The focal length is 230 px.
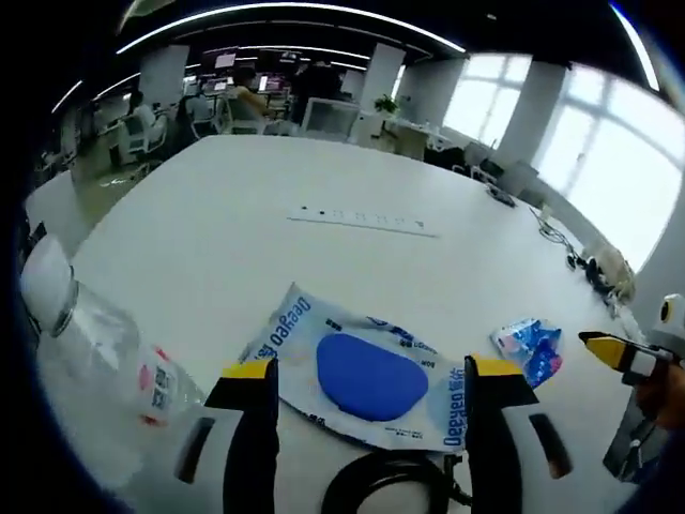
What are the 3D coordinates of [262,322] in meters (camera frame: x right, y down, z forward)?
(-0.106, 0.061, 0.214)

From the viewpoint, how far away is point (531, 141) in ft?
6.20

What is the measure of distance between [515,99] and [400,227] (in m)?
3.37

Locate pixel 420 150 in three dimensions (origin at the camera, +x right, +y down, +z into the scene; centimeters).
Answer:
(85.6, -174.4, 310.8)

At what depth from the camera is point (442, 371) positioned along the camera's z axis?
0.21 meters

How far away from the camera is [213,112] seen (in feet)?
6.13

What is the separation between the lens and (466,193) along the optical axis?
758mm

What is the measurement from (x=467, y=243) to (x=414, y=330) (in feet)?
0.93

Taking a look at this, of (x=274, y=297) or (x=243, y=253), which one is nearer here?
(x=274, y=297)

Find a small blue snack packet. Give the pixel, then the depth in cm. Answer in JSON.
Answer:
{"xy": [531, 348], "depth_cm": 22.2}

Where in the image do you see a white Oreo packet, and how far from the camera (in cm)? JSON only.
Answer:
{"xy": [364, 369], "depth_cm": 19.5}

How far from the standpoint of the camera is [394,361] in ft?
0.69

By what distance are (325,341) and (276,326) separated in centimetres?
5.0

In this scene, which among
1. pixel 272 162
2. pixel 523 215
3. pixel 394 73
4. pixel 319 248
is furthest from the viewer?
pixel 394 73

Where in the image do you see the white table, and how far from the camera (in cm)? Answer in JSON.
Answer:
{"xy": [321, 182], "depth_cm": 49.4}

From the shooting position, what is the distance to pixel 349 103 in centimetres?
145.0

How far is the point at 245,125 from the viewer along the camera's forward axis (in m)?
1.75

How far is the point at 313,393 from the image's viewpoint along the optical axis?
0.560 feet

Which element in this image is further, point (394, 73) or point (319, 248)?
point (394, 73)

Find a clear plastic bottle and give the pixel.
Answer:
(91,343)

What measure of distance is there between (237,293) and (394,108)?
362.5cm
